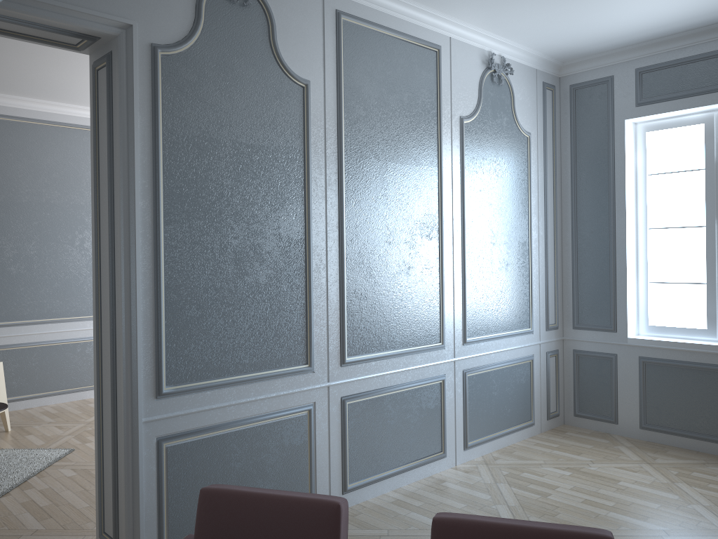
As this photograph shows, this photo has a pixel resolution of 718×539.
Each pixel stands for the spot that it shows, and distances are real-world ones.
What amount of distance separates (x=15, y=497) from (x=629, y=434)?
12.9 feet

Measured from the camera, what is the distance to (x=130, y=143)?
2.47 m

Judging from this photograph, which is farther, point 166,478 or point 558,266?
point 558,266

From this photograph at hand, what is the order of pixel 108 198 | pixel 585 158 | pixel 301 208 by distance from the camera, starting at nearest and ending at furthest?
pixel 108 198
pixel 301 208
pixel 585 158

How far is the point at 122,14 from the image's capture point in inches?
96.2

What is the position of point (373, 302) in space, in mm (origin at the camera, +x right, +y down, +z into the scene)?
(78, 240, 3380)

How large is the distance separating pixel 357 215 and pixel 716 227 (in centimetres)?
254

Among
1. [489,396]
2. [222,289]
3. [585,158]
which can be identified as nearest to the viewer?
[222,289]

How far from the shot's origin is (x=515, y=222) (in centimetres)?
434

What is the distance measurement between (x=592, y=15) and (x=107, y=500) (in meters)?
3.67

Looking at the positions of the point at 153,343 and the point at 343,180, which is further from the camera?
the point at 343,180

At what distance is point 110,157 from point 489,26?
2.53m

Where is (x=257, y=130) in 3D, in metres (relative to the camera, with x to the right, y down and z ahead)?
(-0.47, -0.59, 2.87)

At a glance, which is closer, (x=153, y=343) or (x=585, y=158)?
(x=153, y=343)

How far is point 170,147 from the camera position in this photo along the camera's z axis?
258cm

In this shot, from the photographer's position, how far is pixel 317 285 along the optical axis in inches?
123

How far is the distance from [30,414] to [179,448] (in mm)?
3449

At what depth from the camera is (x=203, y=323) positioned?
2.68 meters

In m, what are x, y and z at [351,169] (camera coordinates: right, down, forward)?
(-0.04, -0.47, 3.28)

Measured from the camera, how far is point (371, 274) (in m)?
3.37

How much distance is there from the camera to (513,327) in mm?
4312

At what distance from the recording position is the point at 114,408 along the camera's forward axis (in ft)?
8.20

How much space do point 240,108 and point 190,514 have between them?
178 centimetres
